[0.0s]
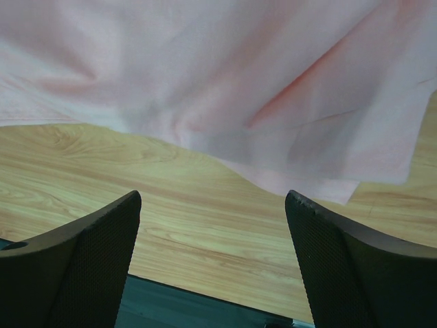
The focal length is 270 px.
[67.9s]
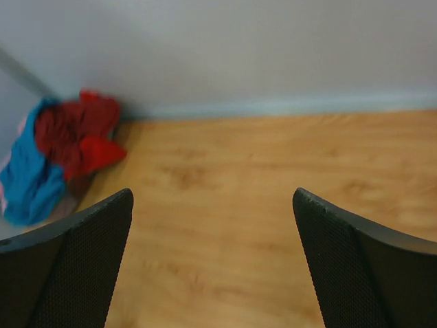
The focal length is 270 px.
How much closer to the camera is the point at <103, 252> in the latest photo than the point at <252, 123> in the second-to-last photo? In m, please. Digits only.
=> 0.082
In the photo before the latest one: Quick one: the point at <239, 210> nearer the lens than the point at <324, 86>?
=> No
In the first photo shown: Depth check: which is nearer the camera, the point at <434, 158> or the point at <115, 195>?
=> point at <434, 158>
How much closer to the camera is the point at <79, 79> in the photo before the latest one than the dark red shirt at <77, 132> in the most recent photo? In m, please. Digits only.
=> 0.373
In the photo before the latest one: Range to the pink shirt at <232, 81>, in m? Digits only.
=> 0.182
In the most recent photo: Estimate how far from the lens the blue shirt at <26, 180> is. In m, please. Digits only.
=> 0.554
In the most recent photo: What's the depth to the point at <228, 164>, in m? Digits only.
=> 0.527
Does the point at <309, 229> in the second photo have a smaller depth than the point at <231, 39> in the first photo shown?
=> Yes
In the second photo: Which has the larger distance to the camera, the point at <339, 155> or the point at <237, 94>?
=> point at <237, 94>
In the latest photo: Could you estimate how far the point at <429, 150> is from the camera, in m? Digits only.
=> 0.401
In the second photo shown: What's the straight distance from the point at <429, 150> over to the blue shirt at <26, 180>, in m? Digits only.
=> 0.746
